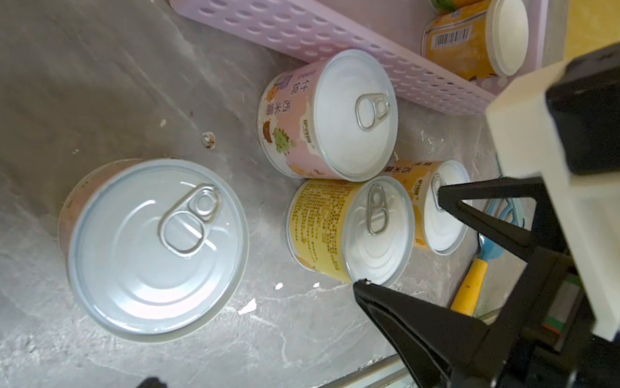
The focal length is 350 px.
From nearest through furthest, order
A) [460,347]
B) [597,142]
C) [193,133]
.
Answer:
[597,142], [460,347], [193,133]

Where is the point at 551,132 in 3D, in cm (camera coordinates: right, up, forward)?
(7.9, 1.9, 11.5)

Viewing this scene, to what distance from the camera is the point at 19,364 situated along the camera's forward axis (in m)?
0.169

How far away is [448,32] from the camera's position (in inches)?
13.12

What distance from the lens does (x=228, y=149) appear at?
231mm

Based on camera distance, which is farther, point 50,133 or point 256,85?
point 256,85

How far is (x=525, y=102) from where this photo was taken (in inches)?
4.60

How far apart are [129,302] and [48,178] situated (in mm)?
79

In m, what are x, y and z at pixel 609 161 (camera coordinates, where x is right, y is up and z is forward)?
(0.094, 0.009, 0.110)

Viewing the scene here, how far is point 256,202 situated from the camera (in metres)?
0.248

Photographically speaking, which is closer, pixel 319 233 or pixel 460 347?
pixel 460 347

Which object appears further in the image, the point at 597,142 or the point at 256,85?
the point at 256,85

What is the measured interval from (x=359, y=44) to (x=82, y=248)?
165 millimetres

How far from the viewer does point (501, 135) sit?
5.03 inches

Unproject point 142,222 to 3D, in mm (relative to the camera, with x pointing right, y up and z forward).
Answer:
(-70, -11, 144)

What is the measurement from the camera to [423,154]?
37.3cm

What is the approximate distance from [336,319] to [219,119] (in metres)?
0.189

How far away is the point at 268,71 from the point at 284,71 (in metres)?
0.015

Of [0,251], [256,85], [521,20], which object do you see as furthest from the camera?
[521,20]

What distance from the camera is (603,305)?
0.128 metres

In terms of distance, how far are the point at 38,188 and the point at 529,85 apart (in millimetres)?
217

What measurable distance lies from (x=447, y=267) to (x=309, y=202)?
0.821ft

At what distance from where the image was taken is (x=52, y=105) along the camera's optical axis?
0.171 metres
